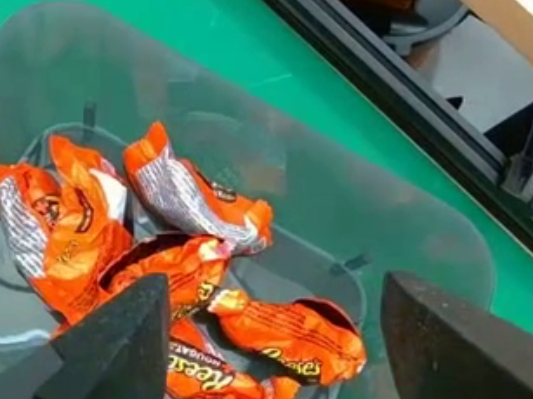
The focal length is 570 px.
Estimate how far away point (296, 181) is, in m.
0.230
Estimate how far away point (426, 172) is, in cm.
30.9
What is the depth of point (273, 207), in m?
0.257
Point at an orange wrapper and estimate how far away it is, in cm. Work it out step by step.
Pixel: (200, 205)
Edge pixels: (128, 146), (263, 247)
Apparent size = √((263 - 128)² + (247 - 146)²) = 169 px
Real size ≈ 7.5 cm
Depth = focal length · real size / apparent size = 570 · 7.5 / 169 = 25.3 cm
